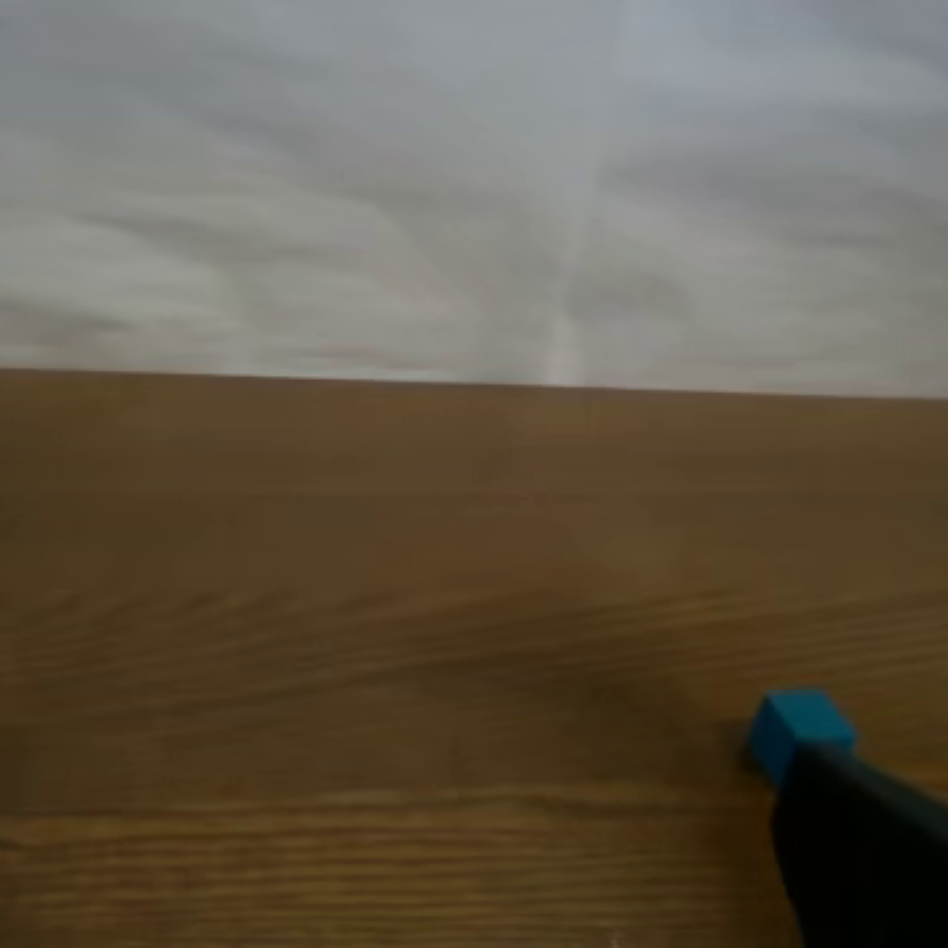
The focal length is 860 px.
Q: How far does the hand have to reach forward to get level with the blue cube @ <799, 720>?
A: Still 194 millimetres.
Q: sideways offset the blue cube @ <799, 720> vs gripper
A: Estimate: 161 millimetres right.
